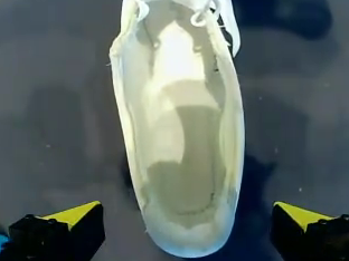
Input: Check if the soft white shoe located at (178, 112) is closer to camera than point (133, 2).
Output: No
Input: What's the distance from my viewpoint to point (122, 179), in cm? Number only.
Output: 23.0
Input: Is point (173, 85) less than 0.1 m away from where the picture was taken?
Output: No
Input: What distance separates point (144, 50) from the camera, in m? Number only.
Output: 0.205
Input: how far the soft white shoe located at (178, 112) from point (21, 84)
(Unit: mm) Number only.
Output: 198
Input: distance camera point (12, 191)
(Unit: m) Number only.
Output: 0.238
